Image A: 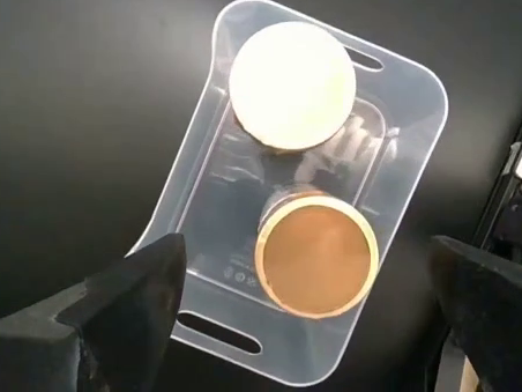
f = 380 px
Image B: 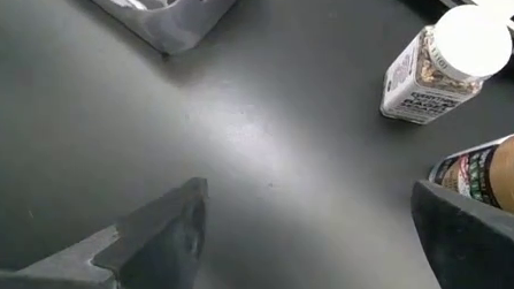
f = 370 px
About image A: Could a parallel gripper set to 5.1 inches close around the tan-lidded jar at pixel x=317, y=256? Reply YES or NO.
YES

